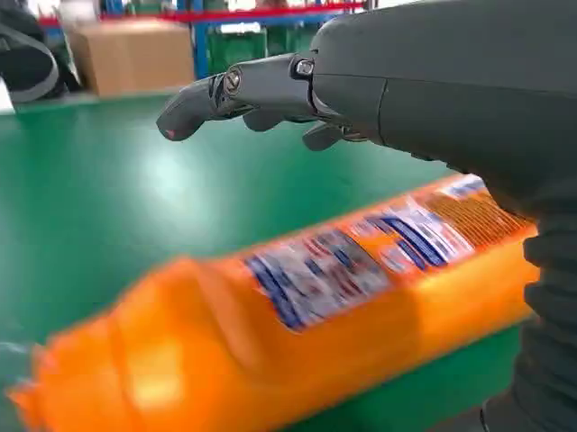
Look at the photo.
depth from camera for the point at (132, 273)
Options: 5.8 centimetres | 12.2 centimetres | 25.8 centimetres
25.8 centimetres

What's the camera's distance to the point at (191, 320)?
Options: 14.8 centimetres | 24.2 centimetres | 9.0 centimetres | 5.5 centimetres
14.8 centimetres

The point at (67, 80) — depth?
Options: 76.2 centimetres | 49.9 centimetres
76.2 centimetres

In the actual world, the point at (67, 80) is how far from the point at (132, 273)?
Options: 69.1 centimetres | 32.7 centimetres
69.1 centimetres

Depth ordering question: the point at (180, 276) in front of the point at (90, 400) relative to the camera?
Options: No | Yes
No

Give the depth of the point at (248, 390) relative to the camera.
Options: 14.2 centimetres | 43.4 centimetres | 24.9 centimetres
14.2 centimetres

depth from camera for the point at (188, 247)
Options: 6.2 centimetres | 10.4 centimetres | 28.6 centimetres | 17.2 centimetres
28.6 centimetres

